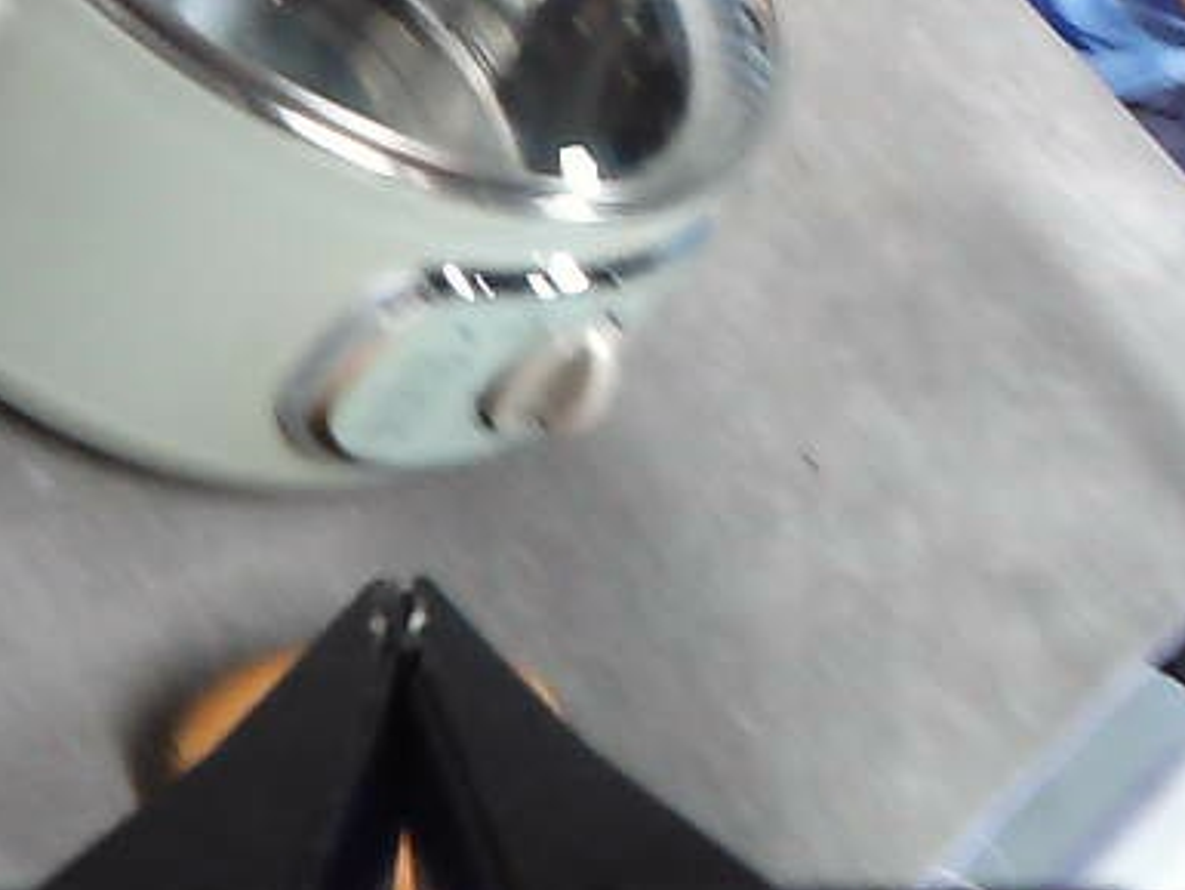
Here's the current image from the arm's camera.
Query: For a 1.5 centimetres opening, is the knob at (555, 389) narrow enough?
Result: No.
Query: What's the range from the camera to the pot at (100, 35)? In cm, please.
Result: 26.0 centimetres.
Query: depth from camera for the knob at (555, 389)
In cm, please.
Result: 33.8 centimetres.
